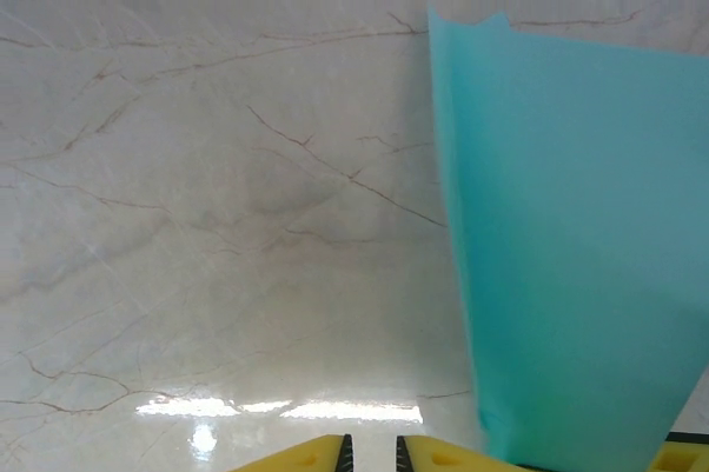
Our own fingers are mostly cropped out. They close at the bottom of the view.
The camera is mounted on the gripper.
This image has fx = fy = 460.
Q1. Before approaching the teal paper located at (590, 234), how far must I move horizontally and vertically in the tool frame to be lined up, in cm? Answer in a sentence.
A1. The alignment correction needed for the teal paper located at (590, 234) in the gripper frame is 6.2 cm to the right and 2.7 cm up.

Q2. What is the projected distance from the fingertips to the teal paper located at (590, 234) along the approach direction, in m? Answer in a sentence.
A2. Only counting the approach direction, the teal paper located at (590, 234) is forward of the fingertip plane by 0.056 m.

